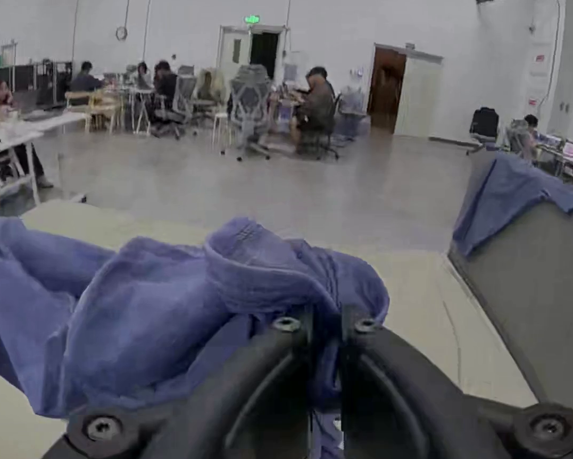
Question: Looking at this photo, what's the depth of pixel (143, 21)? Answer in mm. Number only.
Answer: 5706

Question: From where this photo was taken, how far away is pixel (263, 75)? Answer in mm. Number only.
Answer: 3275

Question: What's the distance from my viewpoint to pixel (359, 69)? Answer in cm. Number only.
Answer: 597.3

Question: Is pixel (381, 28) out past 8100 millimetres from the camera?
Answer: Nope.

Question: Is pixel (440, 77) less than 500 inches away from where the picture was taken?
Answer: Yep.

